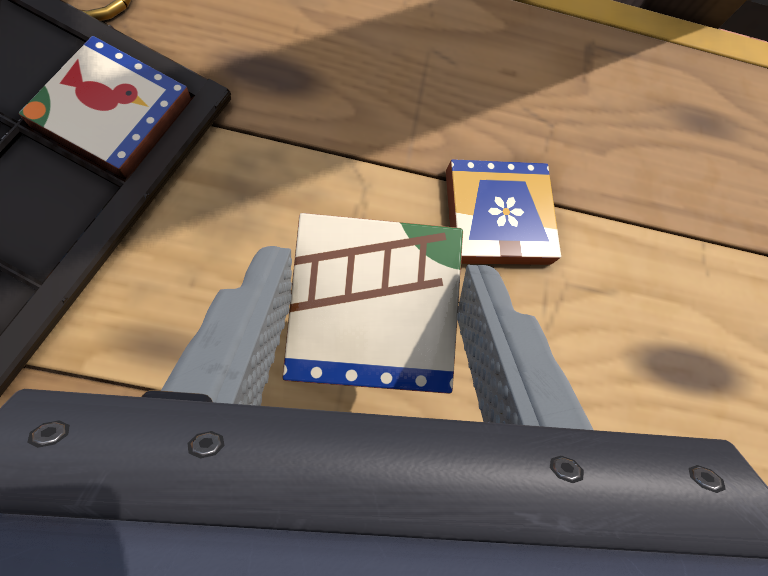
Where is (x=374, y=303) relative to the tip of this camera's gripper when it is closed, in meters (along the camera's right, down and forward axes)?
(-0.001, 0.007, 0.000)

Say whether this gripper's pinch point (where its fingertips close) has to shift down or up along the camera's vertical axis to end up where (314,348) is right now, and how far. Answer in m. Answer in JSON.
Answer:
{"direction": "down", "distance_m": 0.021}

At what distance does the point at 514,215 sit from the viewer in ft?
0.860

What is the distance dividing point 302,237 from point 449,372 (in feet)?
0.213

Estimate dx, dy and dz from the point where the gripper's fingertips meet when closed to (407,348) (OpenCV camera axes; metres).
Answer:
(0.010, 0.021, -0.001)

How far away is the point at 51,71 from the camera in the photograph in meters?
0.257

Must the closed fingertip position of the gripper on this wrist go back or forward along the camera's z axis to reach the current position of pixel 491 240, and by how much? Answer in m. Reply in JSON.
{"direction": "forward", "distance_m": 0.092}

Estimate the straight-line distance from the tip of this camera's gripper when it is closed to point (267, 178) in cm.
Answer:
12.7

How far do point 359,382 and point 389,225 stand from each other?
0.171 ft

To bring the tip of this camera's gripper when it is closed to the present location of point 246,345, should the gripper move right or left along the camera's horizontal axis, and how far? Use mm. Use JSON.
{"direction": "left", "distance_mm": 28}

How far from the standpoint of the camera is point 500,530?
6.2 centimetres

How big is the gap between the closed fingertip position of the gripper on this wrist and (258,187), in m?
0.125

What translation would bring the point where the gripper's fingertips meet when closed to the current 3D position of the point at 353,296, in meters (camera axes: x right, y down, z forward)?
(-0.008, 0.004, 0.000)

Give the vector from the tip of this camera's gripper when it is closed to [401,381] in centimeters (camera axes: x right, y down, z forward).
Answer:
(0.8, 3.2, -0.2)

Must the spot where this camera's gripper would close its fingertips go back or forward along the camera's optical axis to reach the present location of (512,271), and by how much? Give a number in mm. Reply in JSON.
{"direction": "forward", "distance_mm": 102}

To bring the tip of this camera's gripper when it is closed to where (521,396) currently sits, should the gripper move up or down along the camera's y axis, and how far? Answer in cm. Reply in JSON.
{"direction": "down", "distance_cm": 2.4}

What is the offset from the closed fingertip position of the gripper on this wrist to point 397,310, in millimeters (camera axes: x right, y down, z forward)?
(7, 9, 0)

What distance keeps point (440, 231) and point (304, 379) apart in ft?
0.215

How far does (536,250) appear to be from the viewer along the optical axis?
0.847 feet

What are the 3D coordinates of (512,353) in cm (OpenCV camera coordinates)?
(3.0, 1.5, 11.8)
